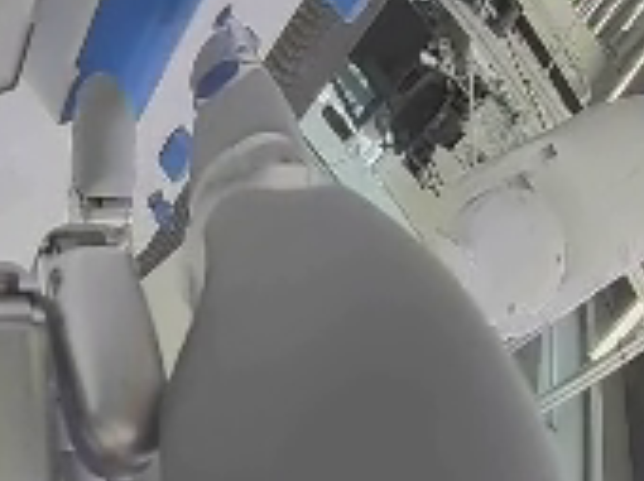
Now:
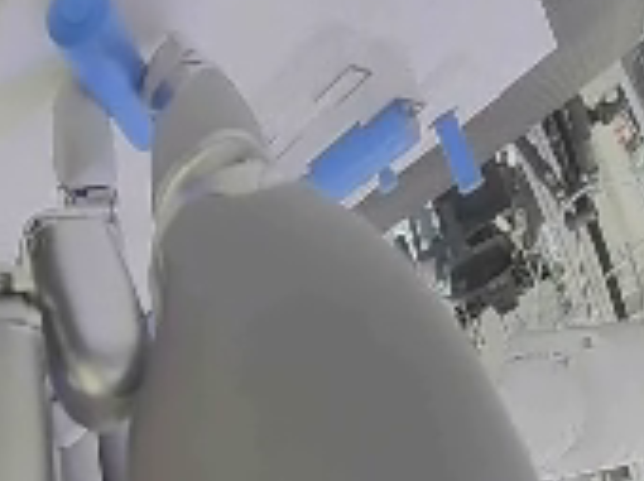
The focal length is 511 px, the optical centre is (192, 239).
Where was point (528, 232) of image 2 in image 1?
[457, 59]
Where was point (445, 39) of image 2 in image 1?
out of view
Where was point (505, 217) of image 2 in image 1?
[430, 52]
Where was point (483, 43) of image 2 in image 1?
out of view
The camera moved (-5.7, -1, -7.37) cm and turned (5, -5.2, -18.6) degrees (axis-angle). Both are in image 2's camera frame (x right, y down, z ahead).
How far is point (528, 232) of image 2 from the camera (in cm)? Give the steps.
Match in image 1: (457, 59)
Lens distortion: too large to triangulate
Estimated depth ≈ 162.0 cm
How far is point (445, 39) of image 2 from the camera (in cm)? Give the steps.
Match in image 1: out of view, so can't triangulate
Estimated depth ≈ 22.0 cm
